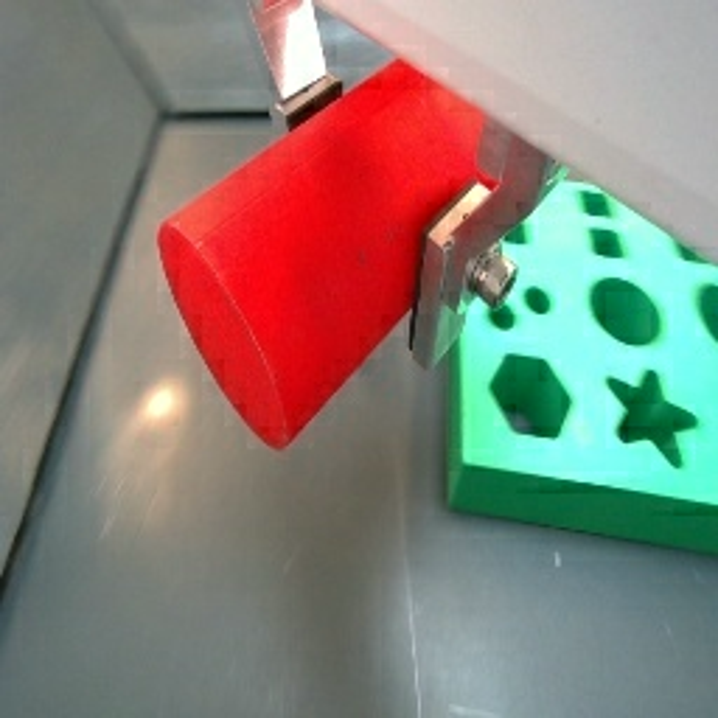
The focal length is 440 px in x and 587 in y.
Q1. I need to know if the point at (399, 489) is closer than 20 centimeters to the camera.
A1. No

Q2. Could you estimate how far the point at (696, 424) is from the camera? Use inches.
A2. 10.7 inches

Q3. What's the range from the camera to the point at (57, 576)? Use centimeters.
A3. 27.2 centimeters

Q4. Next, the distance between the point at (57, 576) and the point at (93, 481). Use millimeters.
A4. 50 millimeters

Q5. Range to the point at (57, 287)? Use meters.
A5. 0.352 meters

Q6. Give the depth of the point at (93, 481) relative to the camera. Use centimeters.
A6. 30.3 centimeters

